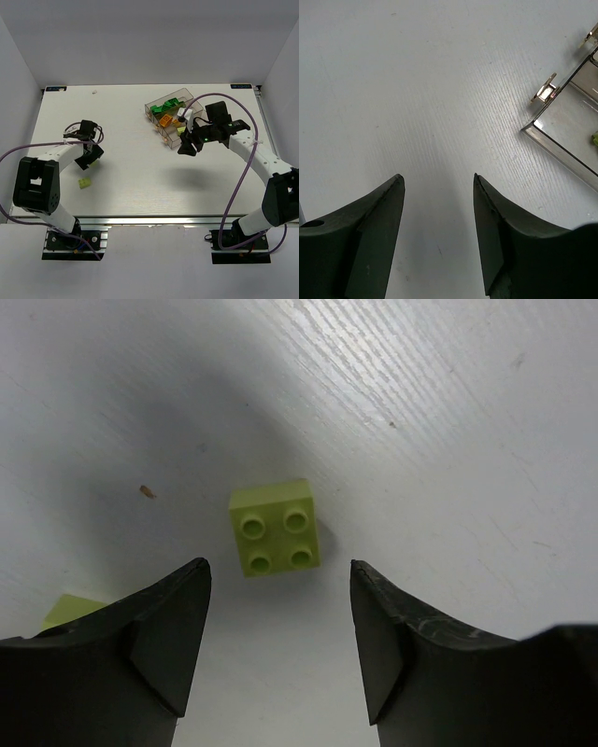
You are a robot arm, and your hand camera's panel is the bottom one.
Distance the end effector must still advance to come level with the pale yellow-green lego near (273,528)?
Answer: ~0.6 cm.
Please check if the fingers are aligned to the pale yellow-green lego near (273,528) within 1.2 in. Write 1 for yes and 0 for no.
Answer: 1
